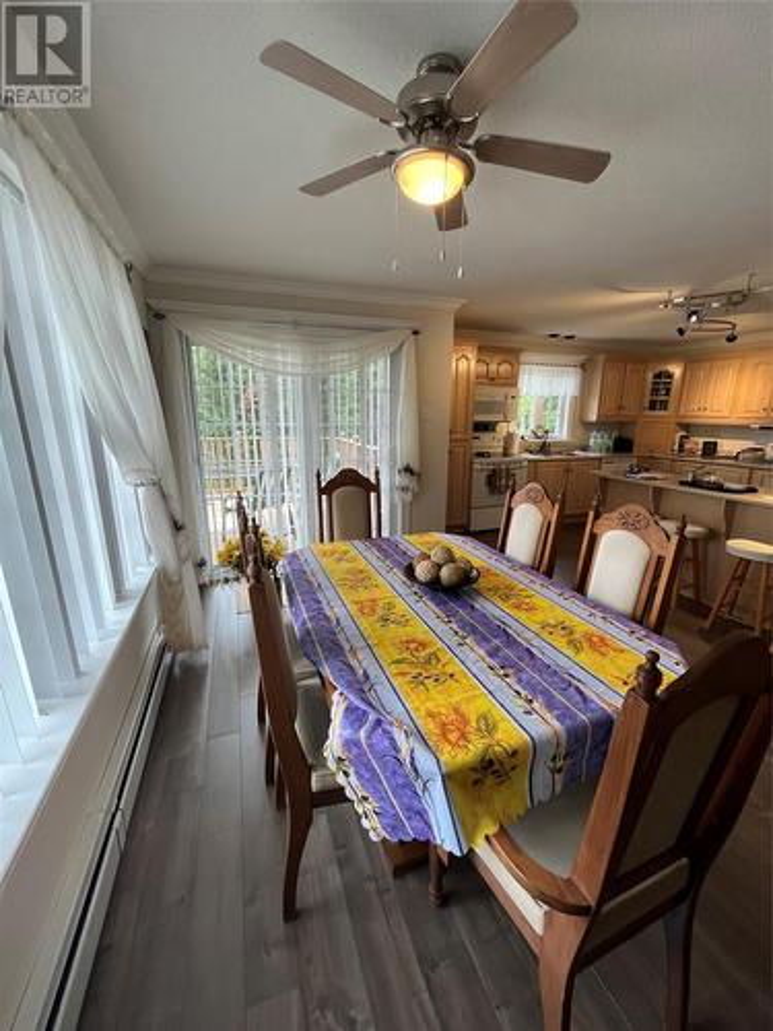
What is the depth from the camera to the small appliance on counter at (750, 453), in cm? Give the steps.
Opposite edges: (736, 454), (766, 454)
Real size across the view ≈ 36.1 cm
Apparent size = 766 - 736 = 30 px
Focal length ≈ 410 px
Distance = focal length · real size / apparent size = 410 · 36.1 / 30 = 493.4 cm
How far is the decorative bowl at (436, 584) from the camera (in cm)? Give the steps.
Opposite edges: (403, 574), (478, 580)
Real size across the view ≈ 30.8 cm
Apparent size = √((478 - 403)² + (580 - 574)²) = 75 px
Distance = focal length · real size / apparent size = 410 · 30.8 / 75 = 168.4 cm
